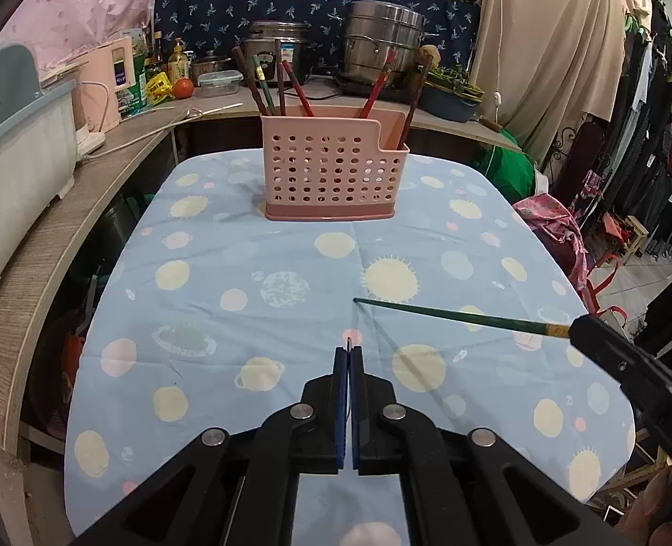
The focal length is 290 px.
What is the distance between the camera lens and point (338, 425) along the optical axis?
7.3 cm

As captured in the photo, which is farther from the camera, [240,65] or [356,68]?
[356,68]

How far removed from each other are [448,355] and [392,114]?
31.4 cm

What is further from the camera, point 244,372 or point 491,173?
point 491,173

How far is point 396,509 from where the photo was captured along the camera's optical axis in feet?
0.532

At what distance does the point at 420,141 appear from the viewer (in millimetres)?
877

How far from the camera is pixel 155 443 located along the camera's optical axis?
0.574ft

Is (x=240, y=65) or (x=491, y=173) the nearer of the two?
(x=240, y=65)

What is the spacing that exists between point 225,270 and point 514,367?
13.39 inches

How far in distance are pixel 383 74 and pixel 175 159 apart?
628mm

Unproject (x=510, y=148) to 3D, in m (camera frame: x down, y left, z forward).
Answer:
(-0.436, -0.598, 0.791)

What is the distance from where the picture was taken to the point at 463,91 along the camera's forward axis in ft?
2.322

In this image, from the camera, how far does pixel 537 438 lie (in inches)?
7.76

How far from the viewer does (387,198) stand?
390 mm

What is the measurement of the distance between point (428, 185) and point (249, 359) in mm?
429

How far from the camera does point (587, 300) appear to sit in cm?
91.0

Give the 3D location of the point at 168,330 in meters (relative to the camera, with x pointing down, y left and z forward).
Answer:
(0.057, 0.171, 0.251)
